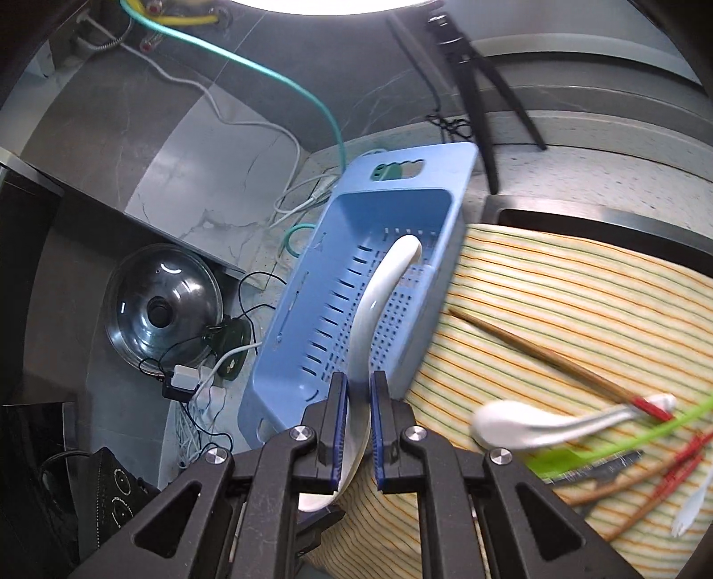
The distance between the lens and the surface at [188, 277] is 54.5 centimeters.
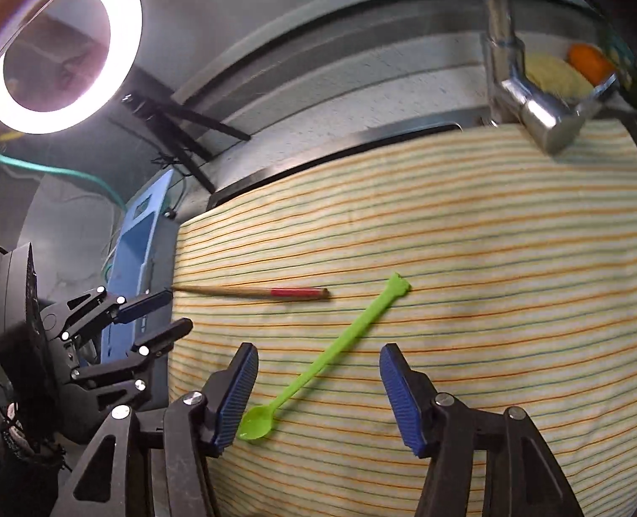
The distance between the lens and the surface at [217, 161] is 40.3 centimeters.
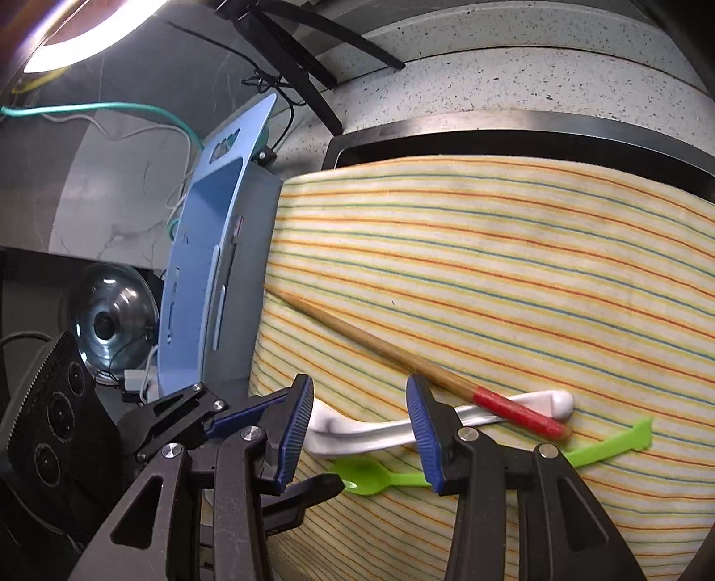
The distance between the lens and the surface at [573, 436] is 7.9 centimeters.
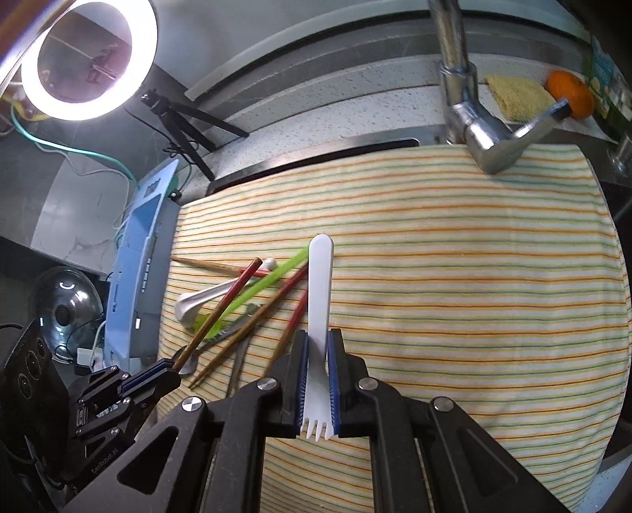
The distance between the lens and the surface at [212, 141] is 39.7 centimeters.
